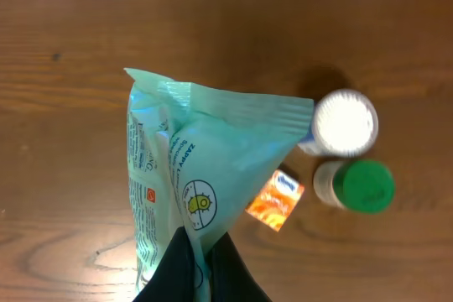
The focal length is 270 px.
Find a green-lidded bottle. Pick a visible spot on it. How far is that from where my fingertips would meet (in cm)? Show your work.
Where the fingertips would meet: pixel (196, 249), depth ≈ 9.5 cm
Green-lidded bottle: pixel (353, 184), depth ≈ 33.1 cm
Ahead = object depth - fingertip depth = 33.1 - 9.5 = 23.6 cm
Right of the fingertips ≈ 19.1 cm
Down from the fingertips ≈ 0.8 cm
Distance = √(ahead² + right² + down²) = √(23.6² + 19.1² + 0.8²) = 30.4 cm
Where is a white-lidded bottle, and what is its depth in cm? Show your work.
Location: (344, 129)
Opposite edges: (330, 155), (359, 92)
Size in the image = √((359 - 330)² + (155 - 92)²) = 69 px
True size ≈ 8.6 cm
Depth = focal length · true size / size in the image = 270 · 8.6 / 69 = 33.7 cm
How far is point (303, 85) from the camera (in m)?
0.421
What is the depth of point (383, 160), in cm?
41.8
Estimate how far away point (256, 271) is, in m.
0.402
